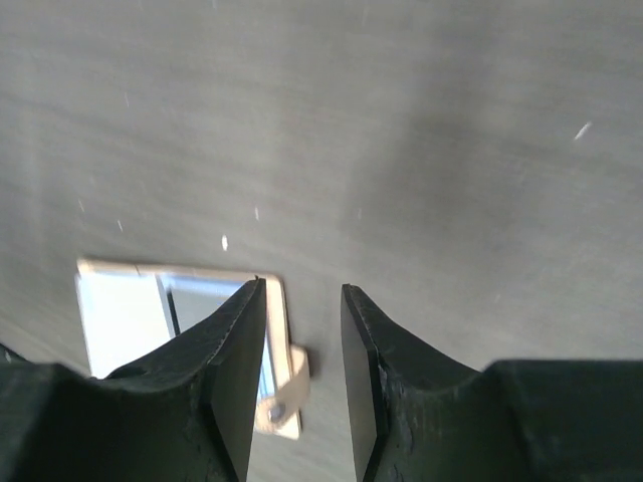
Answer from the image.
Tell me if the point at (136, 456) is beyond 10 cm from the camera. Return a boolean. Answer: false
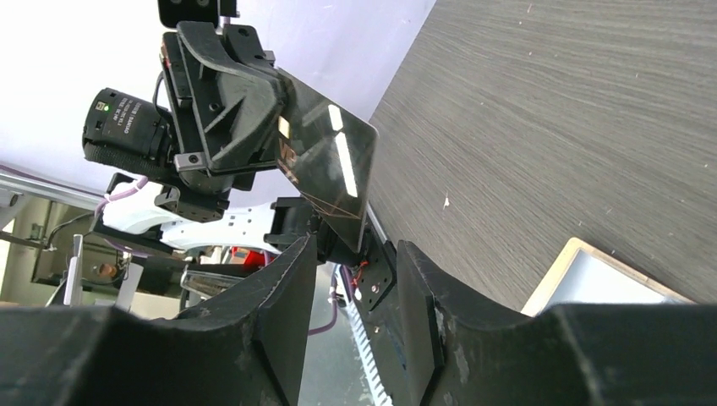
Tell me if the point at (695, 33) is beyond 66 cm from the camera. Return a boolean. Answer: false
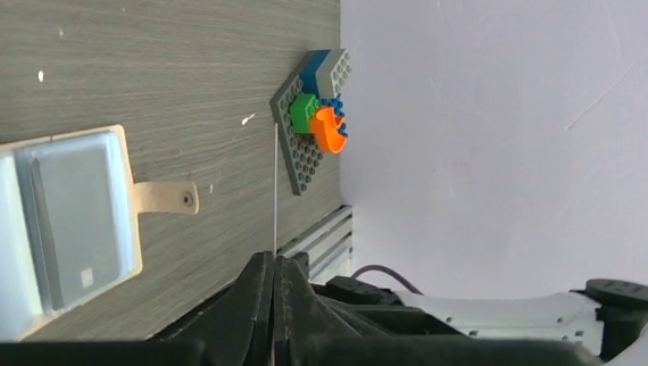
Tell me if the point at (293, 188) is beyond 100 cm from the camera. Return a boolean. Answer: false
